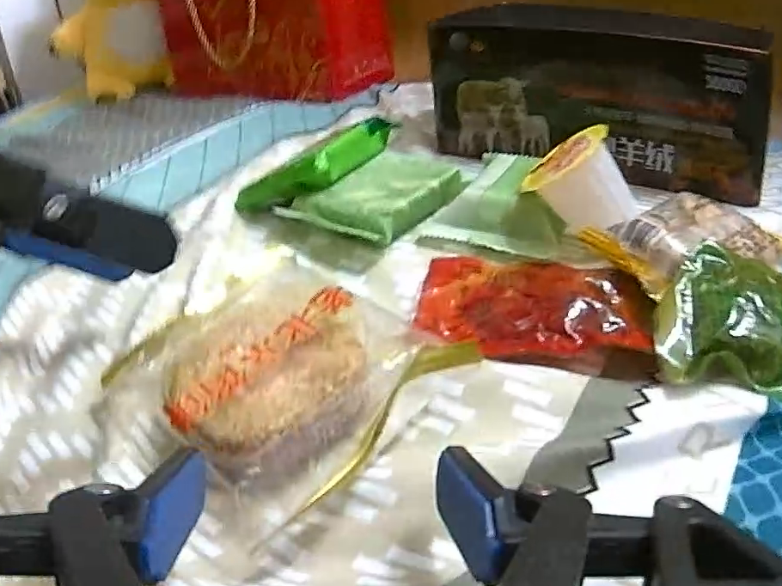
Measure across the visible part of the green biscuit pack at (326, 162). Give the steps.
Physical size ≈ 9.2 cm
Endpoints: (244, 212), (389, 125)
Size in the image = √((389 − 244)² + (212 − 125)²) = 169 px
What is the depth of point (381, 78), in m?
0.582
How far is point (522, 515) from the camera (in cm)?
9.2
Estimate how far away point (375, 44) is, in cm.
56.3
